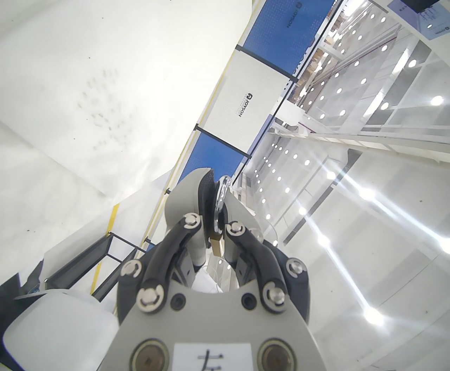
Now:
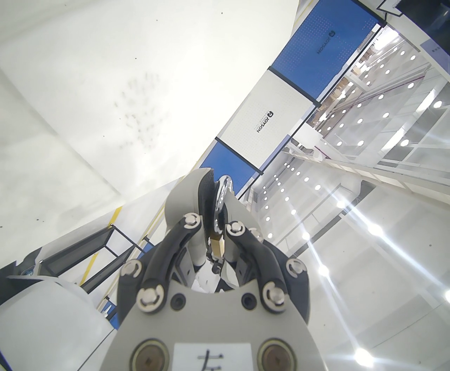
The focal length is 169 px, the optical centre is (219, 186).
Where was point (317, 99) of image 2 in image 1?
[294, 75]
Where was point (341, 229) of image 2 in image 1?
[334, 199]
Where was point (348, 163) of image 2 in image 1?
[333, 134]
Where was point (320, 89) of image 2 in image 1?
[295, 63]
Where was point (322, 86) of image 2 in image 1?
[297, 60]
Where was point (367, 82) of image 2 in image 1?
[341, 50]
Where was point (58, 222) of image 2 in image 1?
[49, 230]
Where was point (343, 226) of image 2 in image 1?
[336, 196]
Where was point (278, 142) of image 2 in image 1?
[261, 123]
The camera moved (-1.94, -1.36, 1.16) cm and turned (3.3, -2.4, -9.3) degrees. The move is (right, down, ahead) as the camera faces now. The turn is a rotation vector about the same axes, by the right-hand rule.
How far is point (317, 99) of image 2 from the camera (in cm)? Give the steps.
Same point in image 1: (294, 75)
Lens distortion: small
Without the rotation = (294, 75) rotated by (-3.3, 2.4, 9.3) degrees = (316, 100)
Parallax in x = 316 − 317 = -1 px, too small to triangulate
Estimated depth ≈ 256.3 cm
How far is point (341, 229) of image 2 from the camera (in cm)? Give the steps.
Same point in image 1: (334, 199)
Lens distortion: small
Without the rotation = (334, 199) rotated by (-3.3, 2.4, 9.3) degrees = (341, 229)
Parallax in x = 341 − 341 = 0 px, too small to triangulate
Estimated depth ≈ 766.9 cm
